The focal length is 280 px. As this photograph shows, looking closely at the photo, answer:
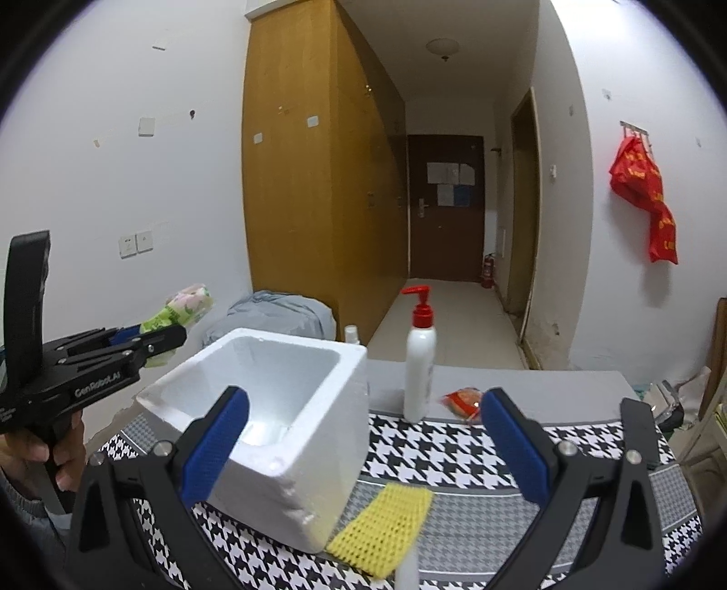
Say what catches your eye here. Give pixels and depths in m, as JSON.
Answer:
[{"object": "yellow knitted cloth", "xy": [381, 528], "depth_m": 0.211}, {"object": "foam box", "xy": [314, 435], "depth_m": 0.174}, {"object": "orange-red packet", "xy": [463, 401], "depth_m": 0.393}]

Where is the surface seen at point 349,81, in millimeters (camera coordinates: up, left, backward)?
(1427, 90, -1305)

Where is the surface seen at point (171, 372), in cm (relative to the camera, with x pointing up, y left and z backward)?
(-6.5, 19.9, -23.1)

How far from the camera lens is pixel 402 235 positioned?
10.902 ft

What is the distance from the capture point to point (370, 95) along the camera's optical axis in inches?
66.77

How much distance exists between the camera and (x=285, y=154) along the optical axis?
130.4 centimetres

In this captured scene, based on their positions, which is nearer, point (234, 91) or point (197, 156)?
point (197, 156)

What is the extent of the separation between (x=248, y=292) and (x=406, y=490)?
5.294 ft

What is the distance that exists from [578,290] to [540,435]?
1420 millimetres

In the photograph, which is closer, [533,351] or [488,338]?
[533,351]

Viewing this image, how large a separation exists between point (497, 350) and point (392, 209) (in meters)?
1.695

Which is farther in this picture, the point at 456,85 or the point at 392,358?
the point at 456,85

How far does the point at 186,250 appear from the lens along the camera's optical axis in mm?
1131

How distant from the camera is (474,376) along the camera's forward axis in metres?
0.483

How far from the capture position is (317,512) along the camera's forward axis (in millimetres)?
181

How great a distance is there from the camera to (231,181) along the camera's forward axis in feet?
4.407

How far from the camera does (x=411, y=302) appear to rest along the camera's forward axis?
304.1 centimetres

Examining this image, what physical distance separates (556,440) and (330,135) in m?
1.482
